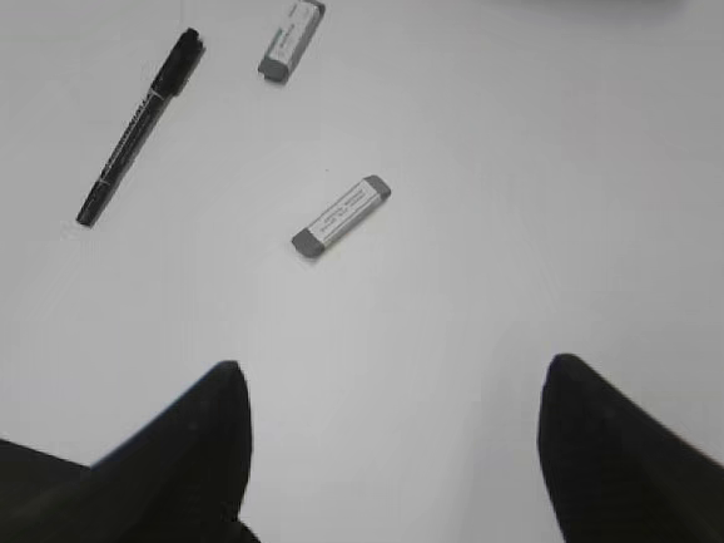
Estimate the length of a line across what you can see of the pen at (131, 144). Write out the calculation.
Physical size ≈ 13.7 cm
Endpoints: (83, 225), (198, 33)
Size in the image = sqrt((198 - 83)^2 + (225 - 33)^2) = 224 px
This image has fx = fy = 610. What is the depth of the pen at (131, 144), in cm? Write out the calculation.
Distance = focal length * physical size / size in the image = 610 * 13.7 / 224 = 37.3 cm
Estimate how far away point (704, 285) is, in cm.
34.3
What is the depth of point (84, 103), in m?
0.383
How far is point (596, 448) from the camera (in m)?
0.093
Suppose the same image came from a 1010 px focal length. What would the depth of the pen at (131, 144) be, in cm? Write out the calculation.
Distance = focal length * physical size / size in the image = 1010 * 13.7 / 224 = 61.8 cm
